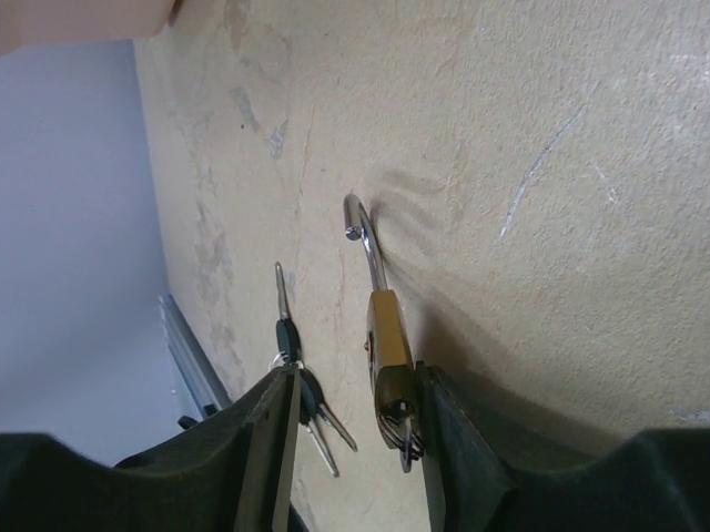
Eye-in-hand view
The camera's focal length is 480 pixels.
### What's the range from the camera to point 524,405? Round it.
roughly 0.13 metres

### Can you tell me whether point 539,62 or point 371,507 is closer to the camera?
point 539,62

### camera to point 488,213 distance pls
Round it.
roughly 0.12 metres

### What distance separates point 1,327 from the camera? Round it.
roughly 0.53 metres

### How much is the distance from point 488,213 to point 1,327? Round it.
roughly 0.59 metres

